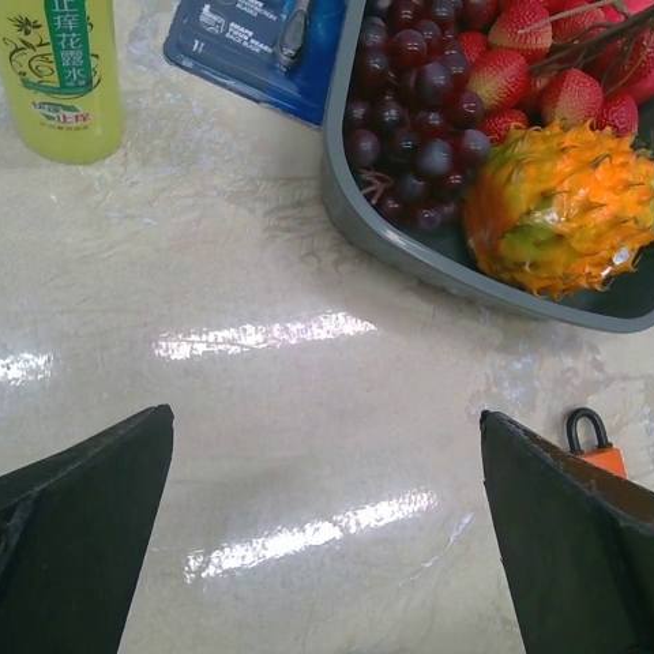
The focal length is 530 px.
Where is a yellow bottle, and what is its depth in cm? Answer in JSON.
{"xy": [52, 47], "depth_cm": 18.8}
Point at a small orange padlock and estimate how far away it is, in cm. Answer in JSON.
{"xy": [606, 455], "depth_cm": 35.3}
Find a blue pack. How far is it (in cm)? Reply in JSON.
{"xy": [267, 51], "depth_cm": 32.0}
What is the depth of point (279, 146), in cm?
31.6
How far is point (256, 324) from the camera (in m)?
0.294
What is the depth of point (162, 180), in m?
0.286
